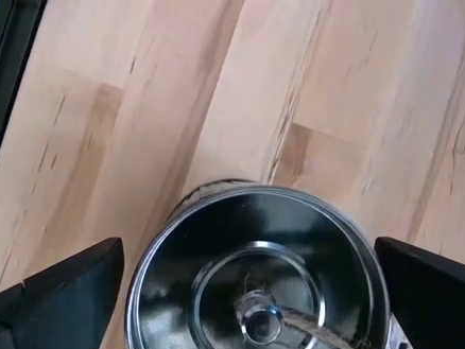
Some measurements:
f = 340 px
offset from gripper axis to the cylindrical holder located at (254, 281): 0.002 m to the left and 0.002 m down
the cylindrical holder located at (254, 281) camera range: 0.096 m
